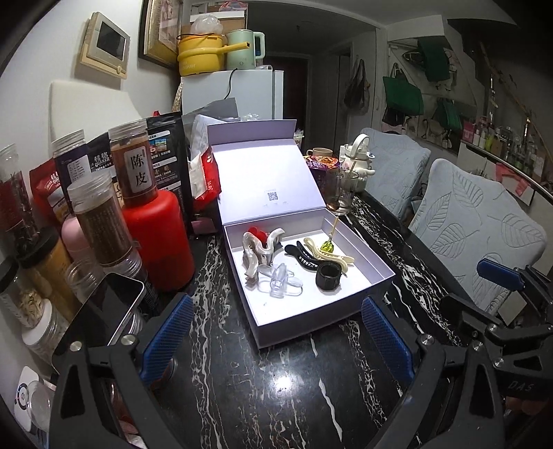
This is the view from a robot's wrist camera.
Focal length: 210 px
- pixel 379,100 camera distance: 153 cm
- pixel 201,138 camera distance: 54 cm
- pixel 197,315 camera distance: 29 cm
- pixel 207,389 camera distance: 20 cm
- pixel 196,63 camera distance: 69 cm
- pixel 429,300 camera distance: 30 cm
